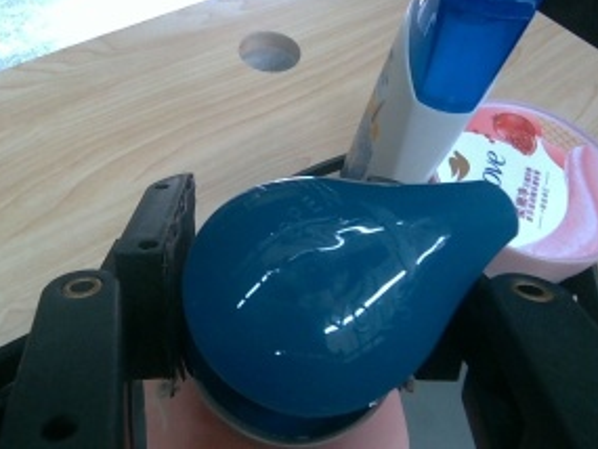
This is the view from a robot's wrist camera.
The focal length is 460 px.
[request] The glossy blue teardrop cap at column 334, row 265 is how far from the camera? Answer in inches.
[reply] 2.9 inches
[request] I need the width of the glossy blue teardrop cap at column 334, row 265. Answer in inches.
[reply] 1.8 inches
